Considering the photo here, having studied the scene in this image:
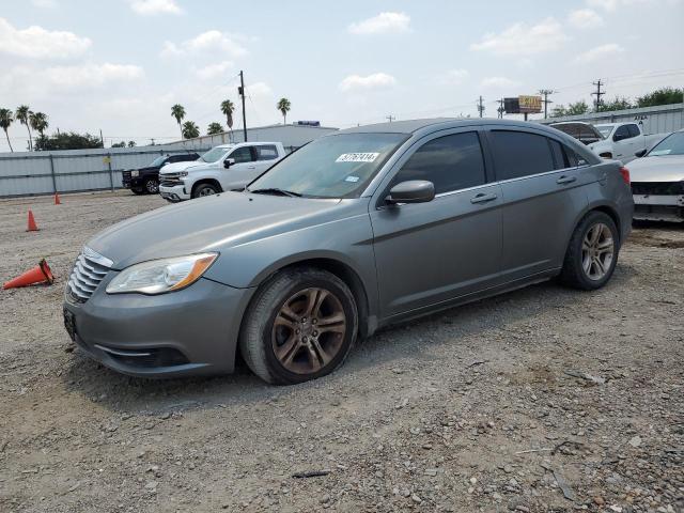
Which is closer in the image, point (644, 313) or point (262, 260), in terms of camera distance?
point (262, 260)

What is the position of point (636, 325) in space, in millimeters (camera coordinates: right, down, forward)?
(2226, 521, 4344)

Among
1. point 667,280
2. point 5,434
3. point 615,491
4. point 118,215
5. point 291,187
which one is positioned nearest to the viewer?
point 615,491

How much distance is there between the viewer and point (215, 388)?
11.6ft

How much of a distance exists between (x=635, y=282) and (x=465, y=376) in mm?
2879

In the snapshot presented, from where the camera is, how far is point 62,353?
4223 mm

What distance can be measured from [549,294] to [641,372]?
1.73m

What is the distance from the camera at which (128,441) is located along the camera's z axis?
2.97 m

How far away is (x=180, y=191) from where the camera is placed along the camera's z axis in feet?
49.8

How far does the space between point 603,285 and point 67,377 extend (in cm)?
455

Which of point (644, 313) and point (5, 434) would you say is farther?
point (644, 313)

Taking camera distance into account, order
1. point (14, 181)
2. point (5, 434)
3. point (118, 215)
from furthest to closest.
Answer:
point (14, 181)
point (118, 215)
point (5, 434)

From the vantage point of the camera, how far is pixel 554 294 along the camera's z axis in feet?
17.1

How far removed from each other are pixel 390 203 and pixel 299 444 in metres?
1.72

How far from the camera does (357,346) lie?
163 inches

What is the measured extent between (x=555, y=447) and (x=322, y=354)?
1.45 meters

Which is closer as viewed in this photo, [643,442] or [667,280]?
[643,442]

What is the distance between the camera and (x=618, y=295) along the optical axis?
5.11m

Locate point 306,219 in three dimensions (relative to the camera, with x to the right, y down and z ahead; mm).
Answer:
(-224, -230, 3588)

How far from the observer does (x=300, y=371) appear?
351 cm

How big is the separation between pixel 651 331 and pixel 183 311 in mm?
3303

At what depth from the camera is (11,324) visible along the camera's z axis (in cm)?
505

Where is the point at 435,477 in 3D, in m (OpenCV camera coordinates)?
(0.41, 0.98, 2.54)
